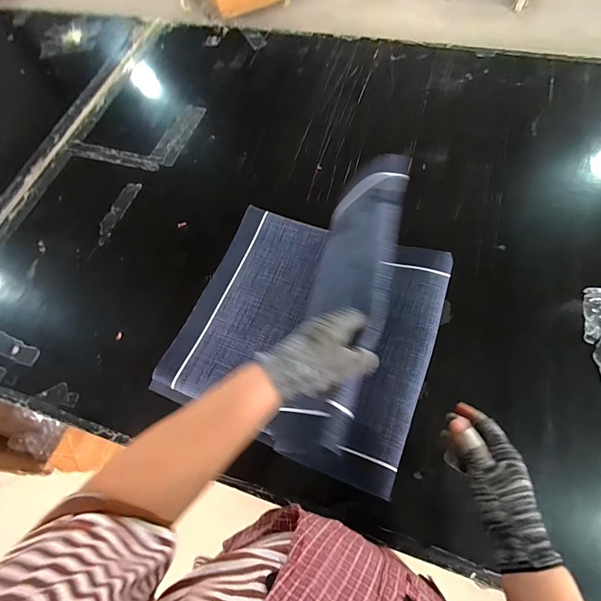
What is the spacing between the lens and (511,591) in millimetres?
350

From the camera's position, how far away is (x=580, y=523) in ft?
1.663

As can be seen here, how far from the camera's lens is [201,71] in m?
0.951

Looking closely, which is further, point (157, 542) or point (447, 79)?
point (447, 79)

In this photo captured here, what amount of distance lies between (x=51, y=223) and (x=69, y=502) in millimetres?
721

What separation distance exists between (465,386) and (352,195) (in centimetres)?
37.6

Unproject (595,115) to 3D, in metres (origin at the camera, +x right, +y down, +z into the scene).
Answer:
(0.657, -0.410, 0.780)

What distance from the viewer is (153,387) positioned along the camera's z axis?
0.624 meters

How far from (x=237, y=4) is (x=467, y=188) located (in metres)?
1.902

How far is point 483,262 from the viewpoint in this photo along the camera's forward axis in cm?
67.5

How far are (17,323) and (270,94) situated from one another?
774mm

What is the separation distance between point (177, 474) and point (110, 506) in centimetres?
5.9

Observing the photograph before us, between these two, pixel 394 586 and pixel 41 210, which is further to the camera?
pixel 41 210

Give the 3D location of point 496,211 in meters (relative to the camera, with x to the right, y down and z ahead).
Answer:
(0.402, -0.184, 0.721)

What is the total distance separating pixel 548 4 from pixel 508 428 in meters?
2.297

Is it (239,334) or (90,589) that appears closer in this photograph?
(90,589)

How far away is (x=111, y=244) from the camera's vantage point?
780 millimetres

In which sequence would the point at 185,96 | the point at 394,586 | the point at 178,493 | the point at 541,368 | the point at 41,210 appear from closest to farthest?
the point at 394,586
the point at 178,493
the point at 541,368
the point at 41,210
the point at 185,96

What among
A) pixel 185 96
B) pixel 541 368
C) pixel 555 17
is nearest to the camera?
pixel 541 368

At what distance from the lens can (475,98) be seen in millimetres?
824

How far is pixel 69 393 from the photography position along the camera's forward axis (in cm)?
64.5

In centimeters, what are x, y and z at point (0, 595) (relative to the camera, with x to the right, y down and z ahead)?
(-17.8, 17.4, 20.8)

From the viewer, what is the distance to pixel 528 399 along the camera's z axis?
0.572 metres
